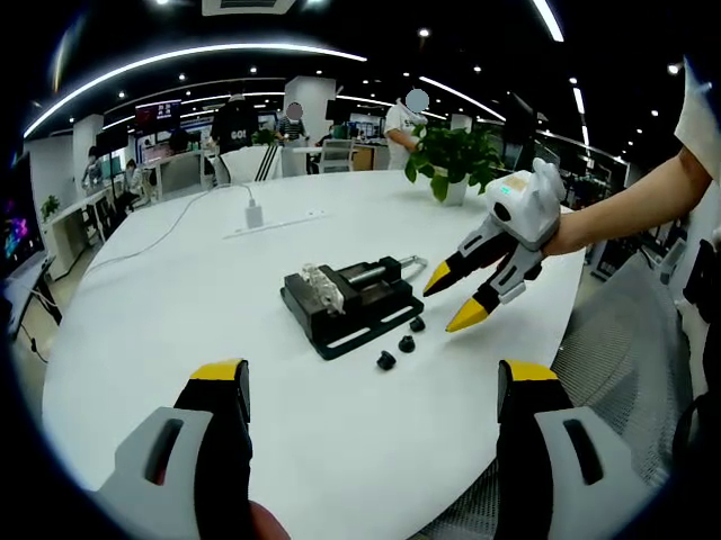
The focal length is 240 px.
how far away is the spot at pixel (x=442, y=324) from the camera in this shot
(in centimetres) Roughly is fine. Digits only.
29
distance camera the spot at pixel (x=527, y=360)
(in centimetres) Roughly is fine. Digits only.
23
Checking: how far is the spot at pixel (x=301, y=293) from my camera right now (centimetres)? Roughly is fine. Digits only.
25
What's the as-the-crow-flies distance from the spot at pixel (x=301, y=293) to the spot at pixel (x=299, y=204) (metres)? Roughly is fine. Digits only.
0.50
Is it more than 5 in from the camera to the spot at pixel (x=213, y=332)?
Yep.
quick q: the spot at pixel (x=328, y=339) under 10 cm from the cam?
Nope.
